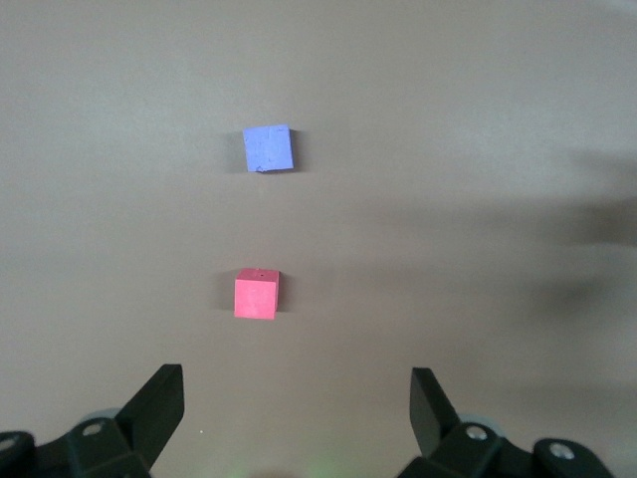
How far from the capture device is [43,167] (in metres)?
0.574

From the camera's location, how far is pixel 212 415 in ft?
2.195

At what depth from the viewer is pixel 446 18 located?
0.555 meters

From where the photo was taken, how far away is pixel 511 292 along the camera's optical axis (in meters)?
0.644

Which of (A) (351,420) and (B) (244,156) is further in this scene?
(A) (351,420)

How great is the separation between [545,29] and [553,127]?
0.468 ft

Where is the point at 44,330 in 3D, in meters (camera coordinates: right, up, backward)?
(-0.454, -0.142, -0.625)

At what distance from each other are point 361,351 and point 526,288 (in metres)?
0.295

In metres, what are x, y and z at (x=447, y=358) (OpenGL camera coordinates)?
(0.217, -0.200, -0.664)

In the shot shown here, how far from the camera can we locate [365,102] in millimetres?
574

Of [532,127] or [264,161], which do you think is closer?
[264,161]

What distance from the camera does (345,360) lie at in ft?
2.156

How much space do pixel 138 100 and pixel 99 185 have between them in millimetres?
143

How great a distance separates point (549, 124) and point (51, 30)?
2.438 ft

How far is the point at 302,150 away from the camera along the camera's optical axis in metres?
0.585

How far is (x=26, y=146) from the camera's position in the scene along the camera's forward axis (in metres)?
0.567

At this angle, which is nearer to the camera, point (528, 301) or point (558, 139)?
point (558, 139)
